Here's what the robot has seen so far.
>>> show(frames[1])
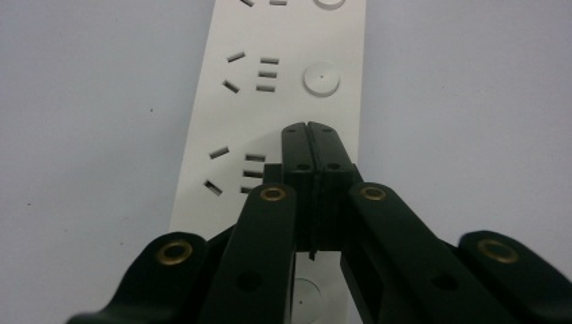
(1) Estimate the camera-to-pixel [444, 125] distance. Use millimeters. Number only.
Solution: 148
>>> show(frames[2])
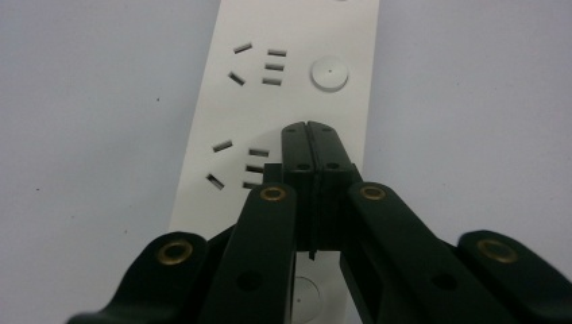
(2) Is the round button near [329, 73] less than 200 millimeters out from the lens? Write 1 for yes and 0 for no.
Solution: 1
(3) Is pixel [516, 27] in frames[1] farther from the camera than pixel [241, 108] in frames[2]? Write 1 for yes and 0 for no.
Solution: 1
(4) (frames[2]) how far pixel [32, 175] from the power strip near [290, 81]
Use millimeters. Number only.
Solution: 139
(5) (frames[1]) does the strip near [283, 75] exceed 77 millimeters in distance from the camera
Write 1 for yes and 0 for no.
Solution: 1
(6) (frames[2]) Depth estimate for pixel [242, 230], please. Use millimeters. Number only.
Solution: 63
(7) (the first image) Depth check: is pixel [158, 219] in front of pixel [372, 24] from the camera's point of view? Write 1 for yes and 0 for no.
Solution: 1
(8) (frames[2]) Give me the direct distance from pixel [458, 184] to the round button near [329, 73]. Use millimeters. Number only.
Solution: 81
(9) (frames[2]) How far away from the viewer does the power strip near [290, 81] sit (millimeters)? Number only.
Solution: 115
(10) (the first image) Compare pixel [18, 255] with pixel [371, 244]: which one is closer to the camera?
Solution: pixel [371, 244]
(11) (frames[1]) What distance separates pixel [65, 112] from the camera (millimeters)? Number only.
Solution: 154
